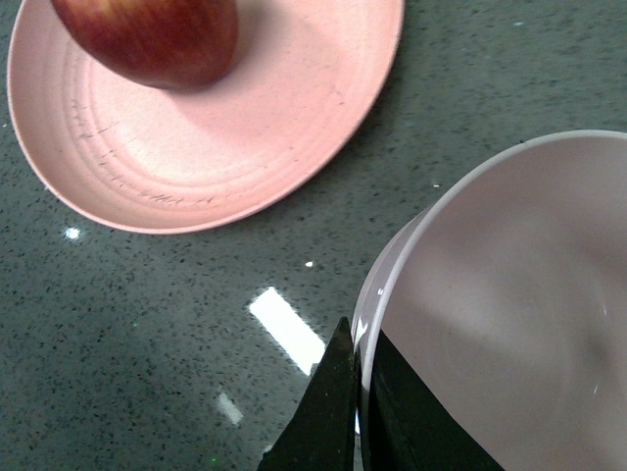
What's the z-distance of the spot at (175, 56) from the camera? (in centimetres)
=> Approximately 18.2 cm.
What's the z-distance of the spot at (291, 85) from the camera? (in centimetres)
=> Approximately 21.6 cm.
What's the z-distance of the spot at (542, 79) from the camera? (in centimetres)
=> Approximately 19.3 cm.
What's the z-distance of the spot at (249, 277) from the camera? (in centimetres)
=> Approximately 20.9 cm.
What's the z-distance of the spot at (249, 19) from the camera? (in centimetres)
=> Approximately 22.9 cm.
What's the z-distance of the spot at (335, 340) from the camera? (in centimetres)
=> Approximately 8.8 cm.
